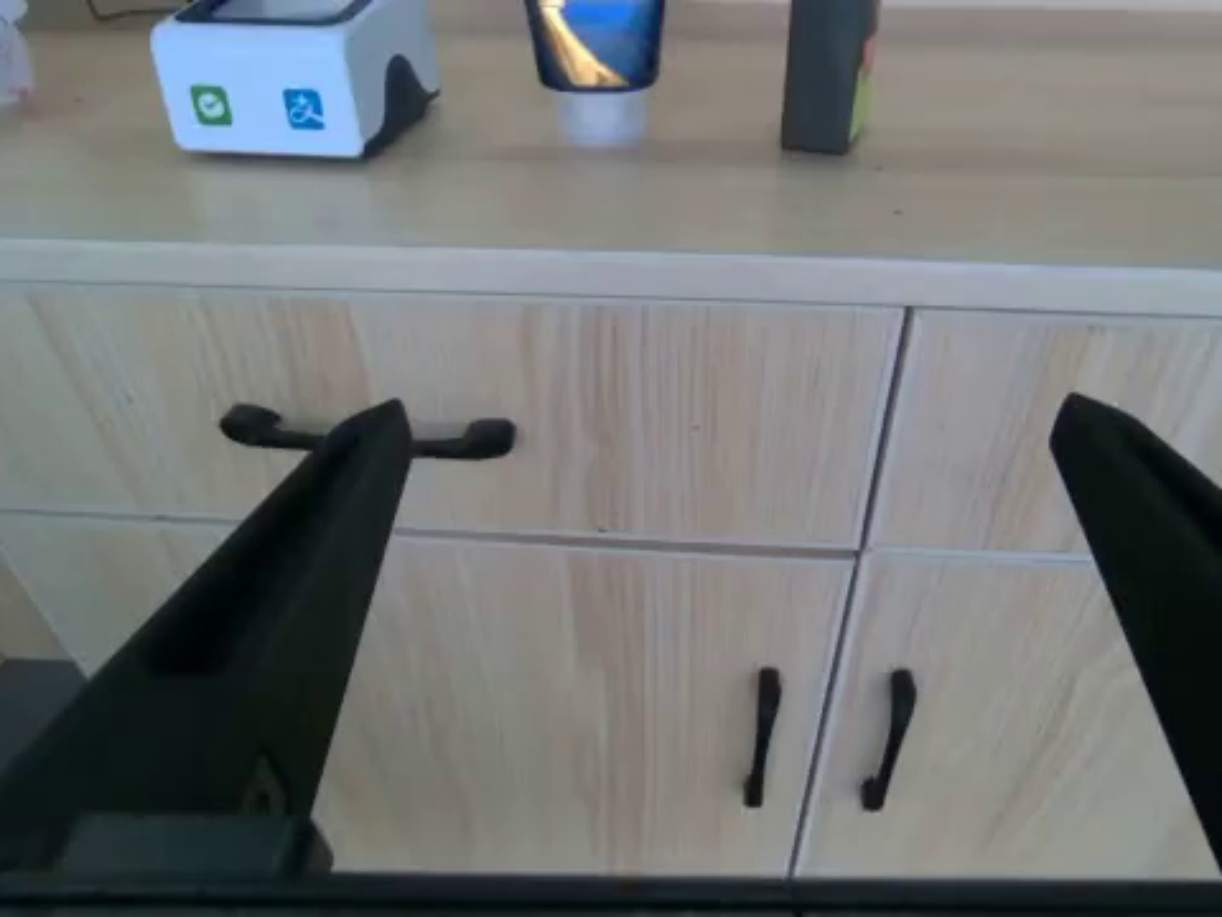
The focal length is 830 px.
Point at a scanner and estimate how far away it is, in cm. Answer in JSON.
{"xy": [286, 77], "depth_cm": 35.1}
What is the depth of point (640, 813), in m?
0.572
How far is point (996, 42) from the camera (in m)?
0.527
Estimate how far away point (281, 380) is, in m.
0.334
